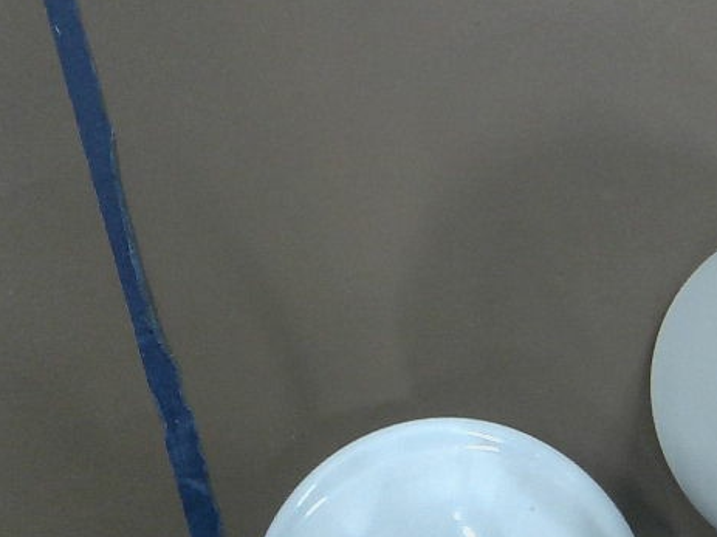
please estimate depth for pixel (141, 277) Answer: 21.6 centimeters from the camera.
please estimate depth for pixel (511, 353) Answer: 20.9 centimeters from the camera.
please estimate depth for pixel (158, 511) Answer: 21.0 centimeters from the camera.
